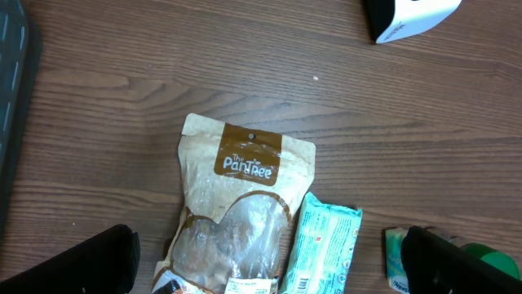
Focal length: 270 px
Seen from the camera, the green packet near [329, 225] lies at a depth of thirty centimetres.
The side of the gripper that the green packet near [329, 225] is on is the right.
